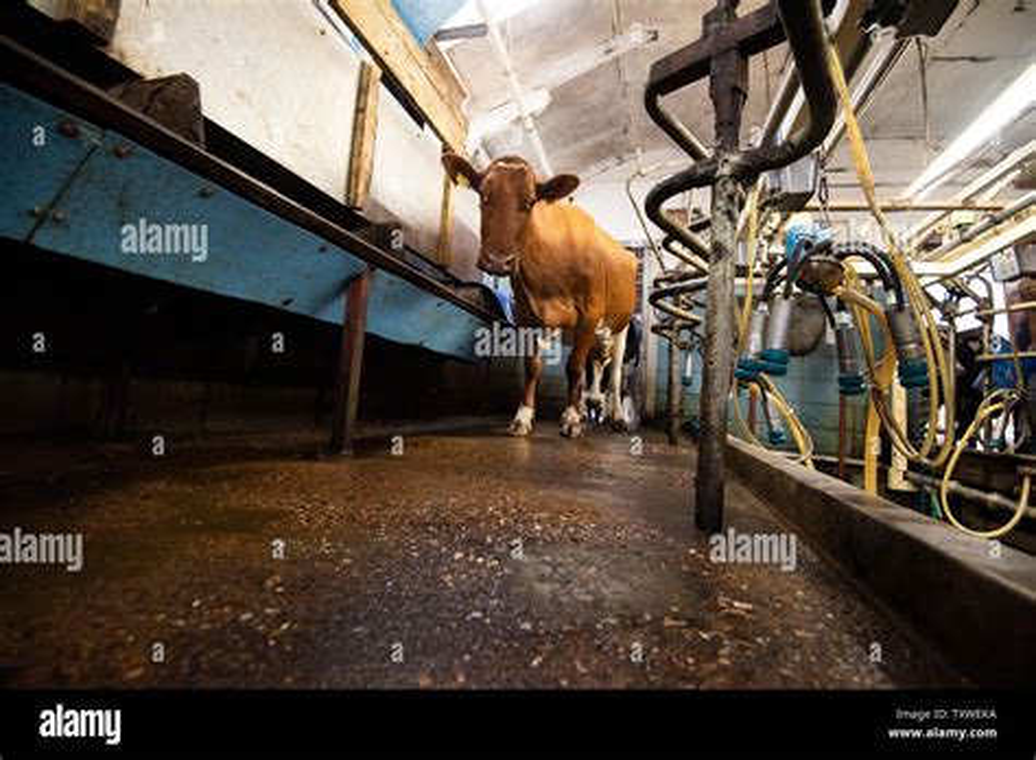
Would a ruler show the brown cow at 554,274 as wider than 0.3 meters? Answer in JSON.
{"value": true}

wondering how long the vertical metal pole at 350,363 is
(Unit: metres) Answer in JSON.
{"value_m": 0.68}

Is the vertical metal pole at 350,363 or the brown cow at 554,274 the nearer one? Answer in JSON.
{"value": "vertical metal pole"}

